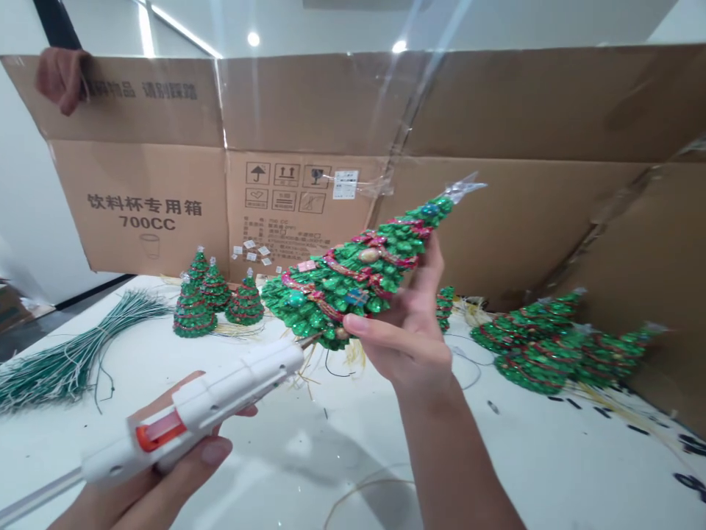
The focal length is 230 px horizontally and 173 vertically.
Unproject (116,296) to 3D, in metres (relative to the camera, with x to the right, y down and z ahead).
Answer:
(-0.624, 0.116, 0.463)

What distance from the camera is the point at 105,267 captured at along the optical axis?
0.558m

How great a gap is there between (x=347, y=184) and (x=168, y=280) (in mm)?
646

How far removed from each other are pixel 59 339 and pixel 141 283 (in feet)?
0.836

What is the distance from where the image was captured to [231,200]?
1.795ft

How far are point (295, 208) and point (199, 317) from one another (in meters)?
0.417

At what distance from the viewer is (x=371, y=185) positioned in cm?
55.8

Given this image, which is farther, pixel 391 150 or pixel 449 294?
pixel 449 294

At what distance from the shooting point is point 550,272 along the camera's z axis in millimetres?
784

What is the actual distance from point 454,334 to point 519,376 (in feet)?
0.502

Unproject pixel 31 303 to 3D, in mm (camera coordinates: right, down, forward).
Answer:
(-2064, 344, 944)

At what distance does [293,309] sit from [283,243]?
19.25 inches

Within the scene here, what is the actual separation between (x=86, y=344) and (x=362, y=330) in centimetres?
54.2

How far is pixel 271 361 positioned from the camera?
0.125 metres

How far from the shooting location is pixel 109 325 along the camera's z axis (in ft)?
1.190

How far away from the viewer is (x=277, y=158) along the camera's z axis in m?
0.507

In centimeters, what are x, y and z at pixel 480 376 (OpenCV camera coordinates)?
(24.0, 30.0, 57.3)

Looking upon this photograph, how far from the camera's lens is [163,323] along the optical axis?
440mm

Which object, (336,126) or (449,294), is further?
(449,294)

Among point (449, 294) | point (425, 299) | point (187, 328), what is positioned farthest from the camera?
point (449, 294)

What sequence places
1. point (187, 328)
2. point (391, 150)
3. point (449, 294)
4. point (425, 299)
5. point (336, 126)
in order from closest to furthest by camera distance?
1. point (425, 299)
2. point (187, 328)
3. point (336, 126)
4. point (391, 150)
5. point (449, 294)

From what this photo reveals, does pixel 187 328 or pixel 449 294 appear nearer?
pixel 187 328

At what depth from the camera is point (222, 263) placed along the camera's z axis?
0.635 meters
